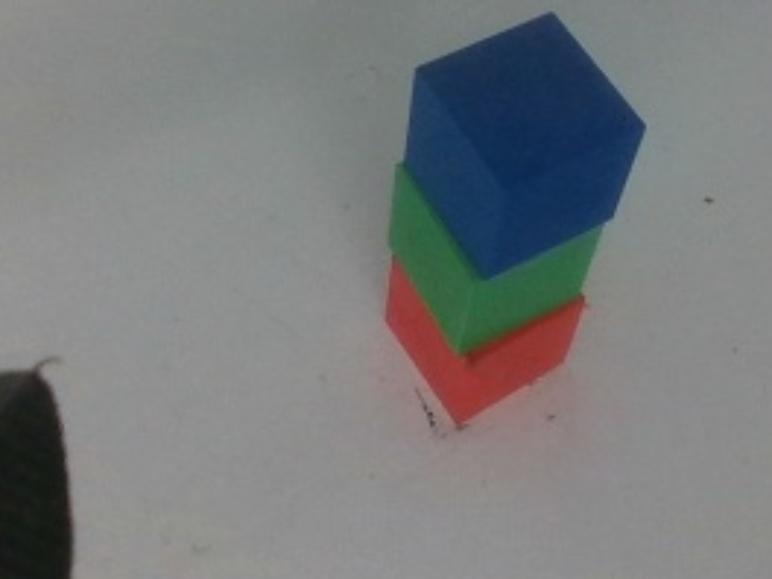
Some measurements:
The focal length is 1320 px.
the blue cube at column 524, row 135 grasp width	66 mm
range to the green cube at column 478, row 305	418 mm
